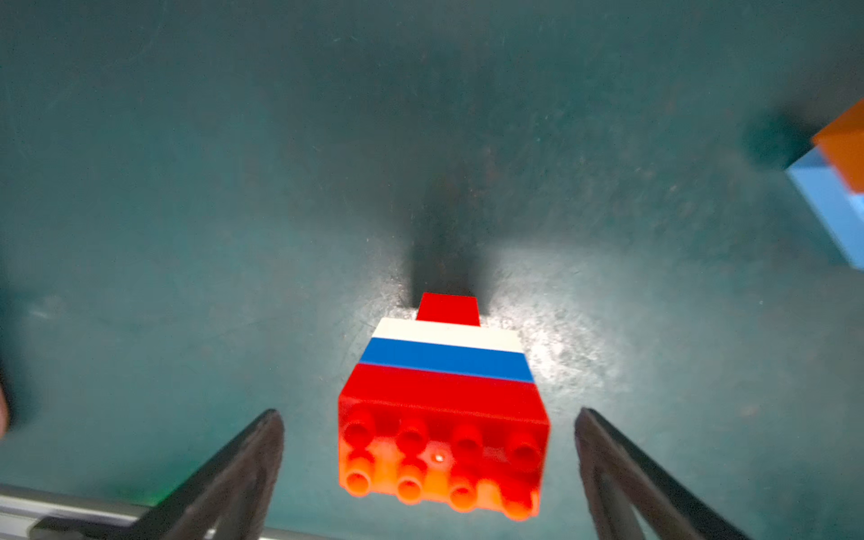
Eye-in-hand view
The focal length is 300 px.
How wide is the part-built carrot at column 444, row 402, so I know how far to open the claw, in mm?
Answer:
62 mm or so.
